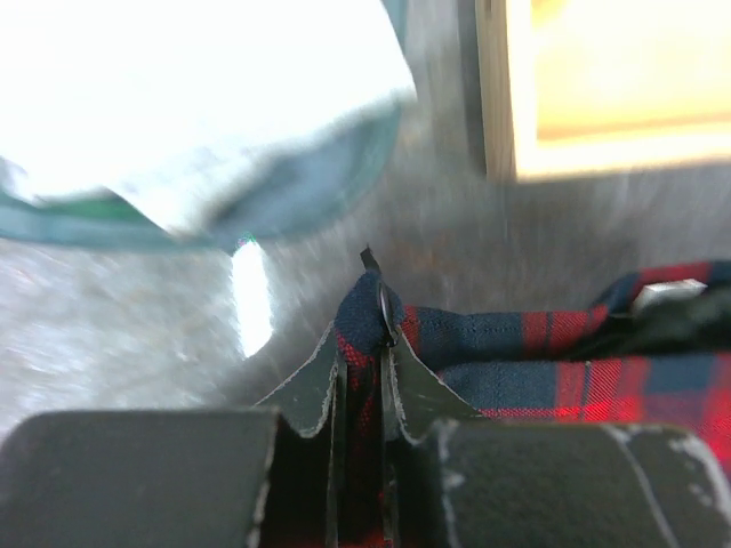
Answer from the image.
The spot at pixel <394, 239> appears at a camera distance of 0.318 m.
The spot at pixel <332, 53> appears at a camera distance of 0.195 m.
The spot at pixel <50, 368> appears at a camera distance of 0.311 m.
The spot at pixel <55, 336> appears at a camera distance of 0.308 m.
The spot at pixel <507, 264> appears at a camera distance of 0.327 m.
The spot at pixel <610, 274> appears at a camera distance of 0.334 m.
